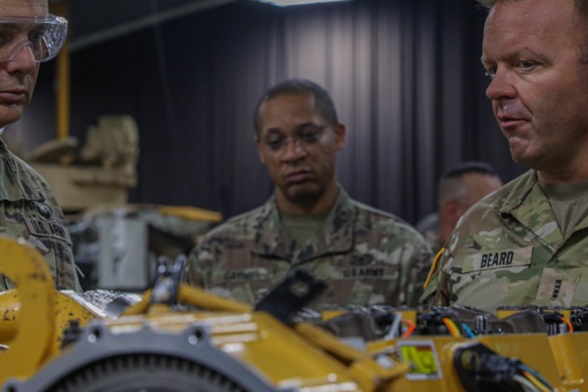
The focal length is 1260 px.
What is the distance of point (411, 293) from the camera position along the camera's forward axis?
13.9 ft

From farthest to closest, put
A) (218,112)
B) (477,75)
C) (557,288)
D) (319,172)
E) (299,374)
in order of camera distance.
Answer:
(218,112)
(477,75)
(319,172)
(557,288)
(299,374)

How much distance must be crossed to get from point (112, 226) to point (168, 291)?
7.88 meters

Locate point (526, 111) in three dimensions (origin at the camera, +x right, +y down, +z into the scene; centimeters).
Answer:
(42, -15, 227)

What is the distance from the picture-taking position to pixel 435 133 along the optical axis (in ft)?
47.6

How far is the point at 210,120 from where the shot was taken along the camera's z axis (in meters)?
16.6

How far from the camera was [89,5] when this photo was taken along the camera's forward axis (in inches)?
569

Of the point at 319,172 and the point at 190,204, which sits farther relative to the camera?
the point at 190,204

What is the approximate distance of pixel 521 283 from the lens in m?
2.31

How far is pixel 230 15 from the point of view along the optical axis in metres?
16.1

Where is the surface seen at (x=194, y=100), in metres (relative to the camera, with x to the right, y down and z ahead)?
(-1.32, -1.26, 16.72)

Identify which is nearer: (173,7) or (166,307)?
(166,307)

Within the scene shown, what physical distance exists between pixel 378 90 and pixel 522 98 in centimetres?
1284

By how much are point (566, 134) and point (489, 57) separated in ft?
0.65

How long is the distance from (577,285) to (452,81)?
12262mm

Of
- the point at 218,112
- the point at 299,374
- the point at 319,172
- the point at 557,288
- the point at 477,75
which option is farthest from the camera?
the point at 218,112

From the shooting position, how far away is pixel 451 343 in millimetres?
1278

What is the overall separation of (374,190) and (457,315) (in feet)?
44.8

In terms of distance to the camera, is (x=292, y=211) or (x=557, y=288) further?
(x=292, y=211)

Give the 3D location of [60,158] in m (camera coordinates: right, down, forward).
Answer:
(-1.85, -0.30, 9.97)

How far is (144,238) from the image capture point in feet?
29.9

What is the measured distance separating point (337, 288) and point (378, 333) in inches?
117

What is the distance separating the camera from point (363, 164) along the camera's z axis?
15.2 metres
